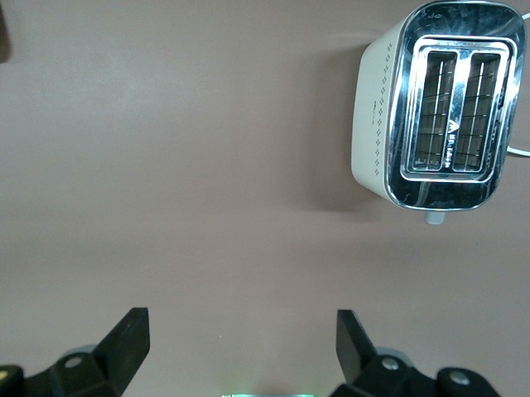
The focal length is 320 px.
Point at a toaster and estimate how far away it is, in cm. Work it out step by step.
Location: (439, 82)
Endpoints: (356, 93), (512, 121)
Apparent size = √((512 − 356)² + (121 − 93)²) = 158 px
Real size ≈ 21.1 cm
Depth = focal length × real size ÷ apparent size = 320 × 21.1 ÷ 158 = 42.7 cm
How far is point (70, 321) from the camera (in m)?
0.624
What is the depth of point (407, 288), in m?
0.631
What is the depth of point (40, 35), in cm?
51.5
